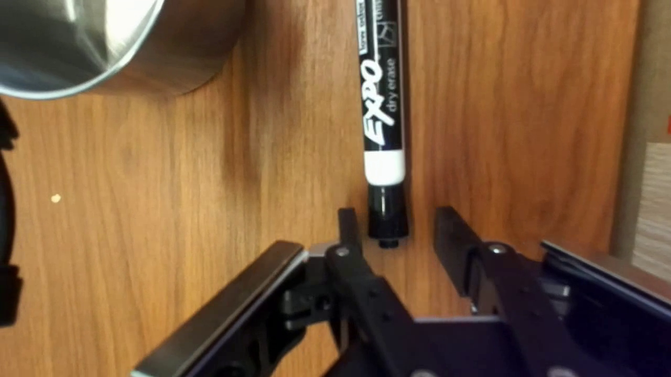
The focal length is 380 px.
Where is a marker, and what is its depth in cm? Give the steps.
Pixel: (382, 104)
Edge pixels: (362, 124), (403, 123)
Size in pixels = √((403 − 362)² + (124 − 123)²) = 41 px
Actual size ≈ 1.7 cm
Distance from the camera = focal length × actual size ÷ size in pixels = 380 × 1.7 ÷ 41 = 15.8 cm
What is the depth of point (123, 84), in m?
0.13
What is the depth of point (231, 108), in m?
0.18
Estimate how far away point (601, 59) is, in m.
0.15
